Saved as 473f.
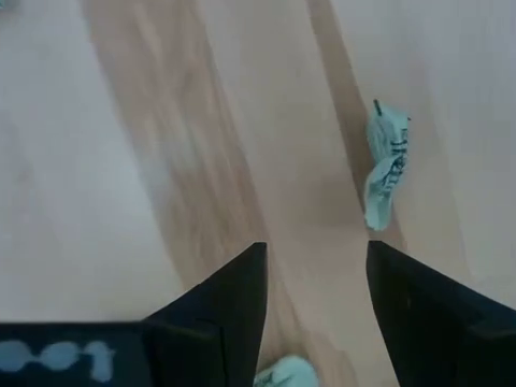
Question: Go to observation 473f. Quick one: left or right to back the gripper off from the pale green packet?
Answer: left

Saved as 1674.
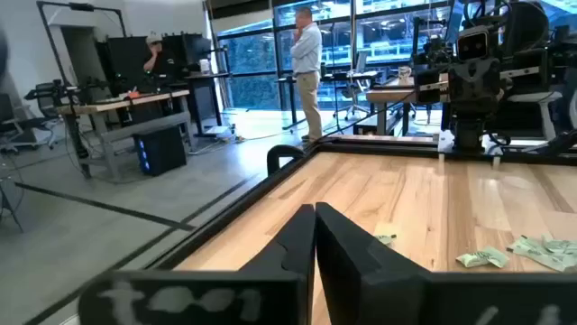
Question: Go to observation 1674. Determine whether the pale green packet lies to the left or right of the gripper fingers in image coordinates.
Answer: right

